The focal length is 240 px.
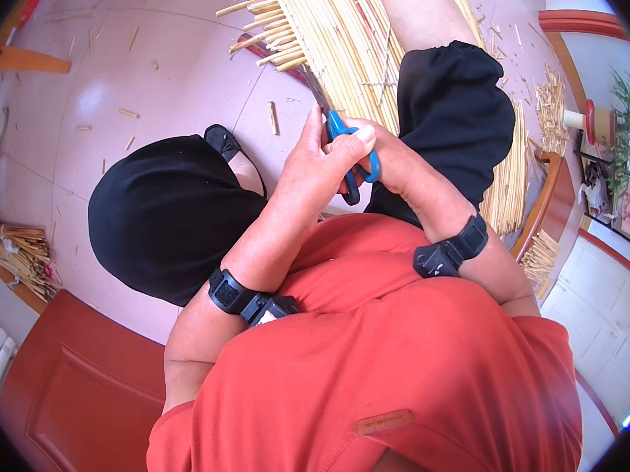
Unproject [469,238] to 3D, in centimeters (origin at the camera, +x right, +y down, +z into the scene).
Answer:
(16.1, 0.5, 21.6)

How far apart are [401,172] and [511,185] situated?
0.93 meters

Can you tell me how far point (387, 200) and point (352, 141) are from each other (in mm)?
172

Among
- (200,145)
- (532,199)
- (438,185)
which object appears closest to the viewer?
(438,185)

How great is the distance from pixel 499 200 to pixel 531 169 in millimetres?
380

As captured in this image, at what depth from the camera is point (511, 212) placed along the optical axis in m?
0.82

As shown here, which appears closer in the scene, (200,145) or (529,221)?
(200,145)

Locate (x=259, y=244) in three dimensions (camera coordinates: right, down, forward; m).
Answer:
(-0.049, 0.008, 0.210)

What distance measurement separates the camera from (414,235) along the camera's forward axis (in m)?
0.30

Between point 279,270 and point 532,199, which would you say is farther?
point 532,199

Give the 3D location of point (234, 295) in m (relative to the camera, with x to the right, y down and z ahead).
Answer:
(-0.076, 0.057, 0.216)

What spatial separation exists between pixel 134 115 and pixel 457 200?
27.63 inches

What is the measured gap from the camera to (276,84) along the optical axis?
50.4cm

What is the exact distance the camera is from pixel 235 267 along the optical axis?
0.22 metres

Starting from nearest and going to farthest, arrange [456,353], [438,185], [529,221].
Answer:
[456,353]
[438,185]
[529,221]

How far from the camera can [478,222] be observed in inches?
8.53

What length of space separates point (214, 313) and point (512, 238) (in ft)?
4.36

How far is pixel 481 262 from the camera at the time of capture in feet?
0.72

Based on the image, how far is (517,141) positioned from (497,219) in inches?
13.46

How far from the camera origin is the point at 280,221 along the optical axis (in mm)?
207

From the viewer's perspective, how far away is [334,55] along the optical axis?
243 millimetres

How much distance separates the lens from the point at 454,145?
0.25 m
